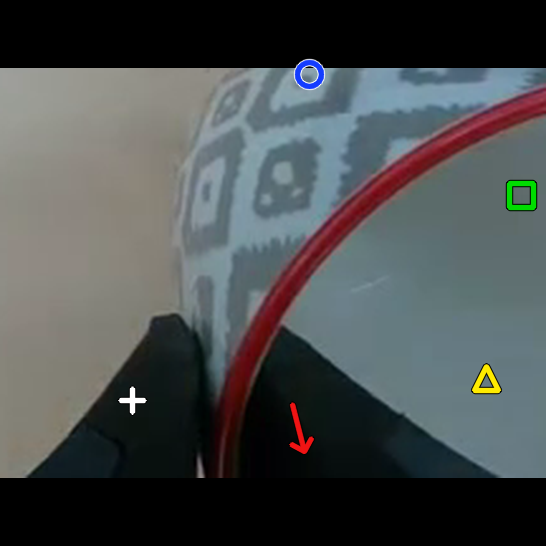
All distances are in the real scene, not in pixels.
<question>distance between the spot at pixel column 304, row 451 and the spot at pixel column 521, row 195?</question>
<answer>6.3 cm</answer>
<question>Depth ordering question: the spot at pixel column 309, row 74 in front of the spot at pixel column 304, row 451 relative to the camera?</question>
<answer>no</answer>
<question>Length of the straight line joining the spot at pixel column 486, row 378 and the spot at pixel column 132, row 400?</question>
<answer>6.6 cm</answer>
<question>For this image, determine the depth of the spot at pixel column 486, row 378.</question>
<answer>12.8 cm</answer>
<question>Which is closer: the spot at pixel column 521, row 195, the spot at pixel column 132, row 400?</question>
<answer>the spot at pixel column 132, row 400</answer>
